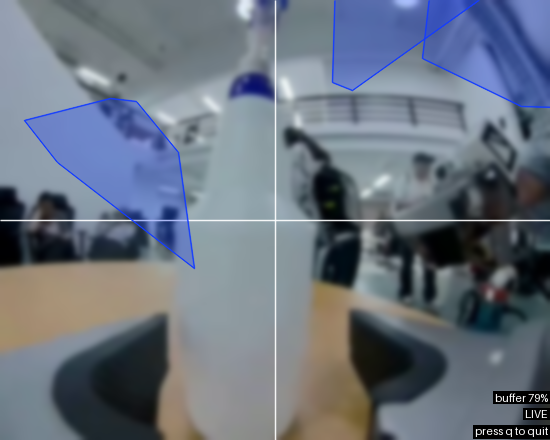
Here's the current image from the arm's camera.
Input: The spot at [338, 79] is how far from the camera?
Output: Somewhere near 3.29 m.
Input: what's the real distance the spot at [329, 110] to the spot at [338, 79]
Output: Roughly 0.82 m.
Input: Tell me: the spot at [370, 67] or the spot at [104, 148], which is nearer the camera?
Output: The closer one is the spot at [104, 148].
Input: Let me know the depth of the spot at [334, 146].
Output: It's 3.14 m away.
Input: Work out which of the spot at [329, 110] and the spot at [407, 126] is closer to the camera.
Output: The spot at [407, 126] is closer to the camera.
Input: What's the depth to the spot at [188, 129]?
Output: Roughly 4.01 m.
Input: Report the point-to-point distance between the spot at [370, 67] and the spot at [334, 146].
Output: 2.07 m
